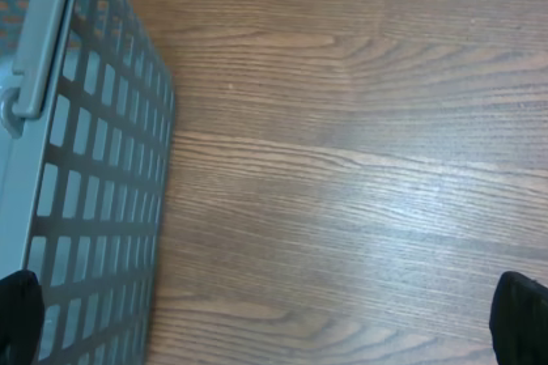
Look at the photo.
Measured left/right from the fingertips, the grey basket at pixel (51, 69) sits 3.7 inches to the left.
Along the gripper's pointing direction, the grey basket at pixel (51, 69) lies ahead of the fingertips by 4.6 inches.
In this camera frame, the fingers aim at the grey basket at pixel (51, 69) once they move up.
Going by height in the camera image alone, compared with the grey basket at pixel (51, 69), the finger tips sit lower.
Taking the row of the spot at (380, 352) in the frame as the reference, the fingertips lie above it.
